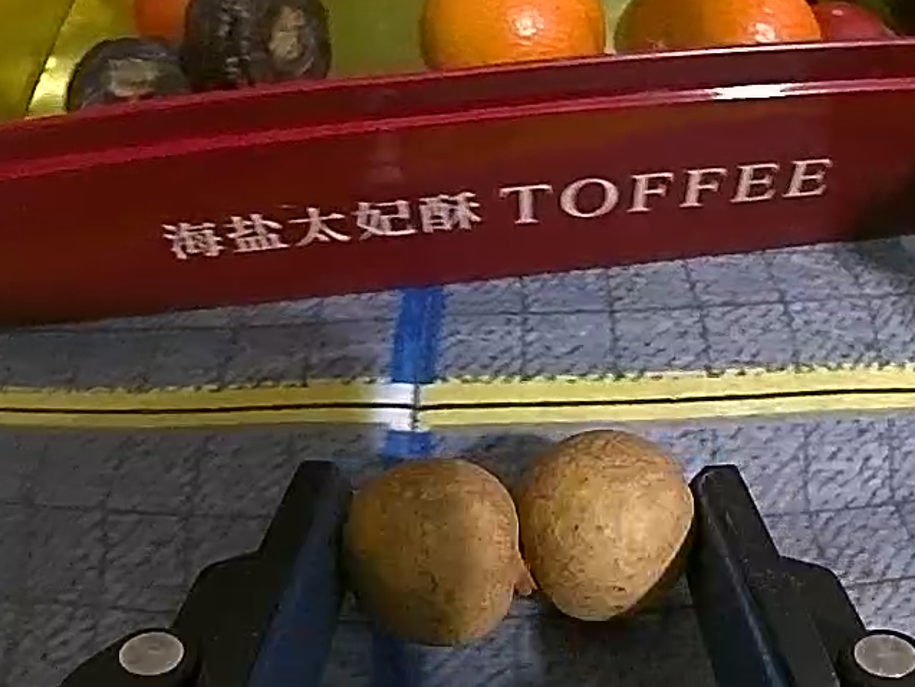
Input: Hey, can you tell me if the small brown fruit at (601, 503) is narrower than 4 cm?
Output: Yes
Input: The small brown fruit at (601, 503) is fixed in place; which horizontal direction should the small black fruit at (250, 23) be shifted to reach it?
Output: Right
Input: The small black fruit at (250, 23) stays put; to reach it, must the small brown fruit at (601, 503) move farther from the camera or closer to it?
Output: Farther
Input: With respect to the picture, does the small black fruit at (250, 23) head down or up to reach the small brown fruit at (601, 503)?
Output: Down
